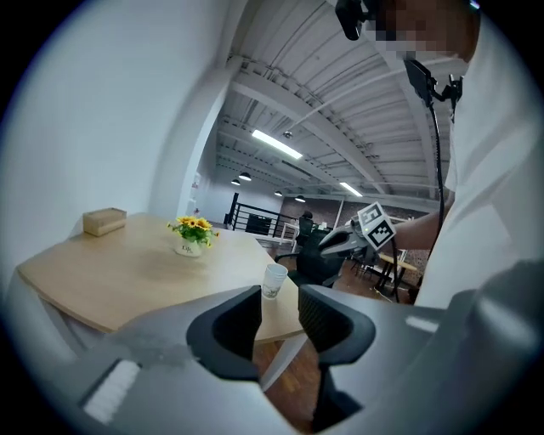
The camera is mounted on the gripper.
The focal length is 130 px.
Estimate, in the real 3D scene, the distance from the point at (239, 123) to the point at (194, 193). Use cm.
210.4 cm.

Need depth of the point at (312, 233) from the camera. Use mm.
1382 mm.

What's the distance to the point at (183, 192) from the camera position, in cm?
119.2 cm.

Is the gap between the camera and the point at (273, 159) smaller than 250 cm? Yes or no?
No.

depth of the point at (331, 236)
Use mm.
348 mm.

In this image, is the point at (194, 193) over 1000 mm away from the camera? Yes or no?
Yes.

